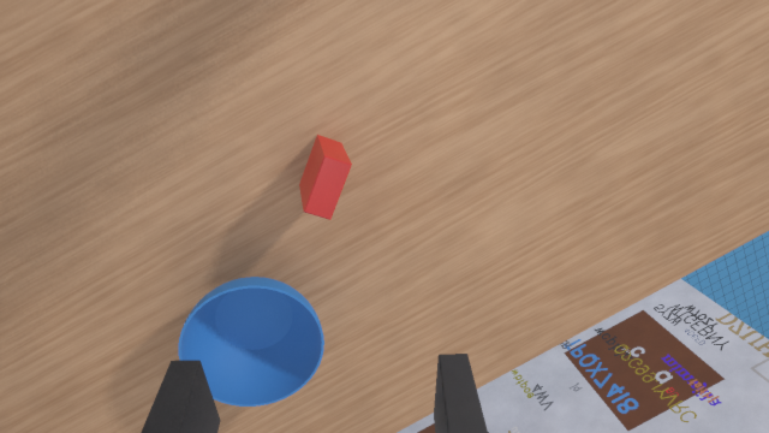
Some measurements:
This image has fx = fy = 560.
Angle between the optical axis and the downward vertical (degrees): 24
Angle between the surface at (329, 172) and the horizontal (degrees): 0
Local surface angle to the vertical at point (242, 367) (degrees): 35
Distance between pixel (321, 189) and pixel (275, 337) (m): 0.144
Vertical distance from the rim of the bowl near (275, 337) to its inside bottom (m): 0.040
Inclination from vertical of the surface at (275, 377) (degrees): 24
